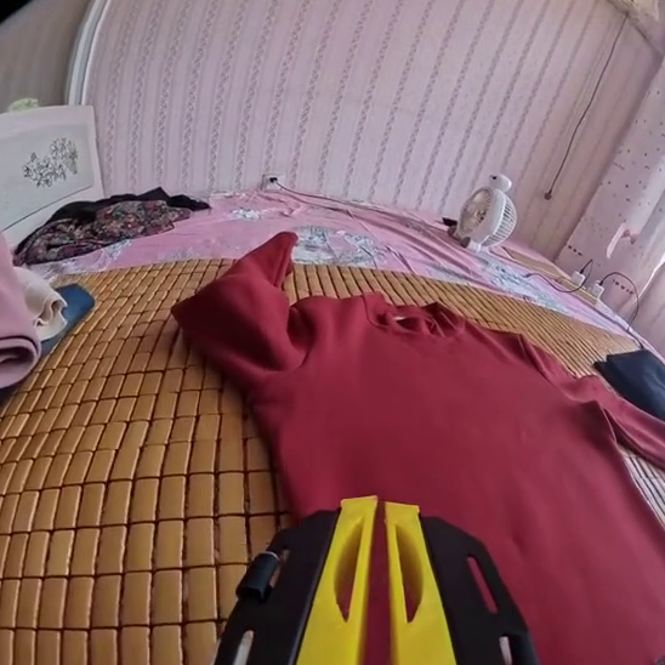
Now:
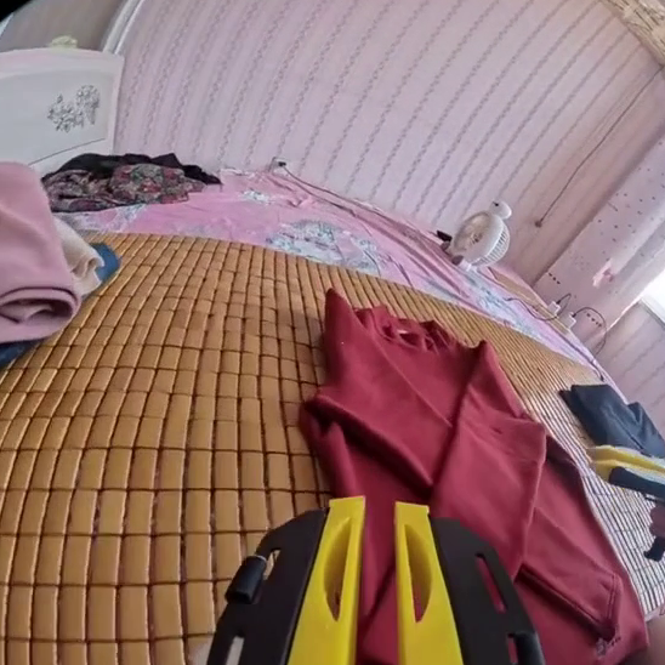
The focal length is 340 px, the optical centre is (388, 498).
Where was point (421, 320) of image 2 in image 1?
[423, 305]
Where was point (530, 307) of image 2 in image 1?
[552, 281]
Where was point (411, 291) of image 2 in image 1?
[412, 278]
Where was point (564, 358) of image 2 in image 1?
[597, 329]
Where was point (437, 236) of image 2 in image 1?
[443, 223]
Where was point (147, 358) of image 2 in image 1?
[109, 389]
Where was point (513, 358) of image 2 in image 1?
[537, 334]
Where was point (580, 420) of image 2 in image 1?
[620, 392]
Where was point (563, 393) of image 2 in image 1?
[599, 365]
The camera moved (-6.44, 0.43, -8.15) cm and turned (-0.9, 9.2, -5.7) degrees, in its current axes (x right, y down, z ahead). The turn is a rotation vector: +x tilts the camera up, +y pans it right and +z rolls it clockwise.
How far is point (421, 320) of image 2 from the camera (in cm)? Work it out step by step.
Same point in image 1: (423, 305)
Lens distortion: too large to triangulate
Estimated depth ≈ 70.2 cm
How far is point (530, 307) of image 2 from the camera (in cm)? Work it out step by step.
Same point in image 1: (552, 281)
Lens distortion: too large to triangulate
Estimated depth ≈ 136.6 cm
